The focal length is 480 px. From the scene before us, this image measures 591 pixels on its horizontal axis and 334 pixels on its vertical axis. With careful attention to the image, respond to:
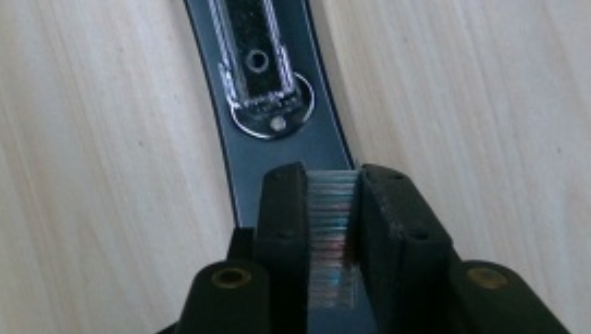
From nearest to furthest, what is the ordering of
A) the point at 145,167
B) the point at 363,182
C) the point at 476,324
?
the point at 476,324
the point at 363,182
the point at 145,167

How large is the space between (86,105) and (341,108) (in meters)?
0.096

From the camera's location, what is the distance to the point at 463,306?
0.066 m

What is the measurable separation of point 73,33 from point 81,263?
0.286 feet

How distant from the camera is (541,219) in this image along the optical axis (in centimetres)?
17.3

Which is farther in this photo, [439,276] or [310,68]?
[310,68]

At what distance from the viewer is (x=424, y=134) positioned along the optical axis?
17.3cm

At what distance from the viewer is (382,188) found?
0.092m

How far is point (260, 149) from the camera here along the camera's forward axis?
159 mm

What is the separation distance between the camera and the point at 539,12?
0.169 metres

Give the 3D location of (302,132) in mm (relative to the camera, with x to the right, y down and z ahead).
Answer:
(2, -12, 159)

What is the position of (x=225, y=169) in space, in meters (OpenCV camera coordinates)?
(-0.024, 0.001, 0.162)

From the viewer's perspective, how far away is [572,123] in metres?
0.171

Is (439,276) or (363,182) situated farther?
(363,182)

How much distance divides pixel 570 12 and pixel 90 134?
0.592 ft

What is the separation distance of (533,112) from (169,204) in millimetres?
138

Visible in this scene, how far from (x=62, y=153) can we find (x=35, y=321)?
67 mm

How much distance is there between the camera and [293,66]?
0.157 meters

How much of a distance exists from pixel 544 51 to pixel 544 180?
0.046 m

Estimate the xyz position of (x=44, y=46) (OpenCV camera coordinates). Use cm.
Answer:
(-9.5, -4.5, 17.8)

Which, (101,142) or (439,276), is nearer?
(439,276)

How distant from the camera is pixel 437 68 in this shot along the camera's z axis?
0.172 m

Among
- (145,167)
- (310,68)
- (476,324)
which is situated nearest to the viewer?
(476,324)
